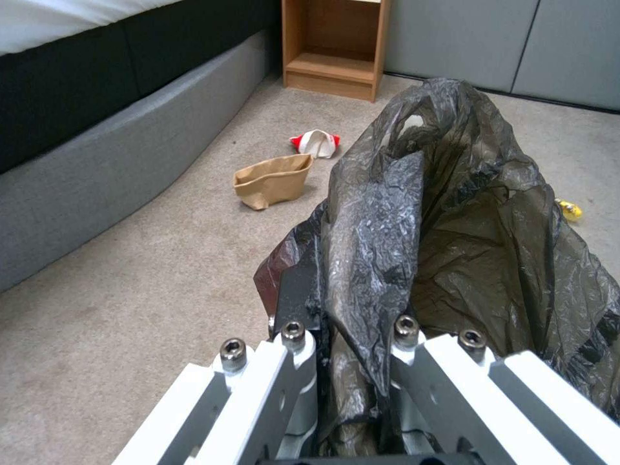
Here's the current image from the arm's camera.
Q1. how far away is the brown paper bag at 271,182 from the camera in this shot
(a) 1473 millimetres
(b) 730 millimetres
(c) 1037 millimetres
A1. b

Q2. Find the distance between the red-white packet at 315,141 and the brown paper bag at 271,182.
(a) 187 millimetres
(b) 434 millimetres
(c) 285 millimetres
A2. a

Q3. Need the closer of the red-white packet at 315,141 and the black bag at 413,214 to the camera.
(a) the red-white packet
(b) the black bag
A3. b

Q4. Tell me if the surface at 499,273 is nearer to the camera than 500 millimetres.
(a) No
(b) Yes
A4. b

